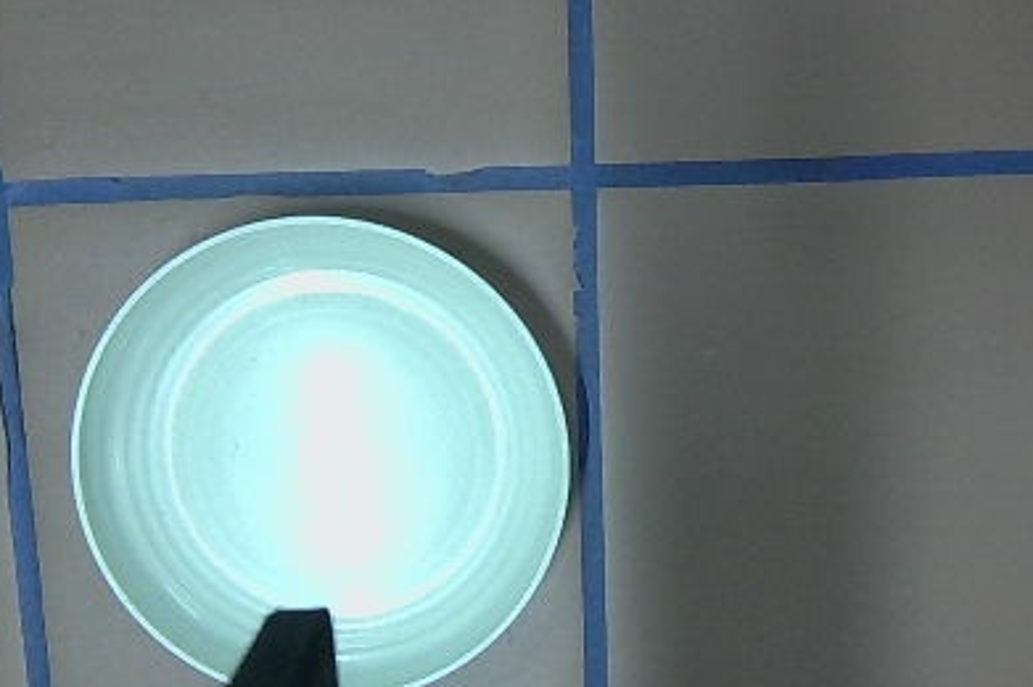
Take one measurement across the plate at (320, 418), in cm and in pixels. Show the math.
Actual size ≈ 19.8 cm
Edge pixels: (75, 410), (566, 499)
Size in pixels = √((566 - 75)² + (499 - 410)²) = 499 px
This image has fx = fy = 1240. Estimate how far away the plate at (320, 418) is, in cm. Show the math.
Distance from the camera = focal length · actual size / size in pixels = 1240 · 19.8 / 499 = 49.2 cm
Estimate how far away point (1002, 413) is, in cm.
51.3
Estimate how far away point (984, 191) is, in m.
0.499
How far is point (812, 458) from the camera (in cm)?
51.5
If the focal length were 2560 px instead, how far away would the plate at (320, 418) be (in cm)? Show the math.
Distance from the camera = focal length · actual size / size in pixels = 2560 · 19.8 / 499 = 101.6 cm
